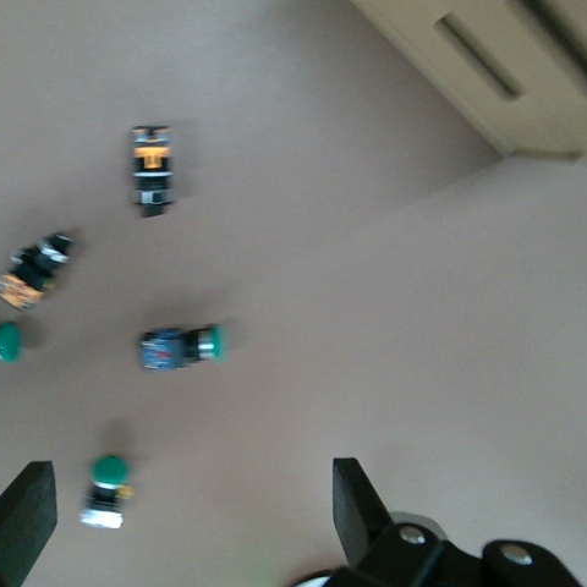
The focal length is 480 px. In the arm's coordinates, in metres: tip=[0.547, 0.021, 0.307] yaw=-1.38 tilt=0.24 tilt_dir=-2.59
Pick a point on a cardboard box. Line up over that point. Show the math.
Cardboard box: at (516, 62)
Where the gripper would land: (183, 251)
Gap right in the image ≈ 0.231 m
Gap up in the image ≈ 0.153 m
Image right, in the arm's axes = (cos(yaw), sin(yaw)) = (cos(-1.38), sin(-1.38)) = (0.190, -0.982)
Image up, in the arm's axes = (-sin(yaw), cos(yaw)) = (0.982, 0.190)
Move = gap right × image right + gap up × image up = 0.231 × (0.190, -0.982) + 0.153 × (0.982, 0.190) = (0.194, -0.198) m
New position = tip + move = (0.547, 0.021) + (0.194, -0.198) = (0.741, -0.177) m
Length of the move = √(0.194² + (-0.198)²) = 0.277 m
Already lined up (within 0.02 m)? 0.277 ≥ 0.02, so no
